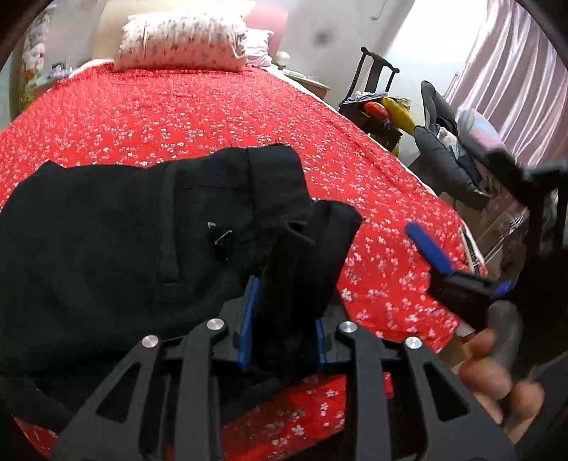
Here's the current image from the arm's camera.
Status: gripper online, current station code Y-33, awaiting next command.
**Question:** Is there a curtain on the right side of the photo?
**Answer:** Yes, there is.

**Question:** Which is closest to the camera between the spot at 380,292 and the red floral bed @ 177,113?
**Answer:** spot at 380,292

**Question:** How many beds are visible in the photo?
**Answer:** One bed

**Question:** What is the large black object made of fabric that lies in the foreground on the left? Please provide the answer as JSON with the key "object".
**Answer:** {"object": "garment"}

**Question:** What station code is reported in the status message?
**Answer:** The reported station code is Y-33.

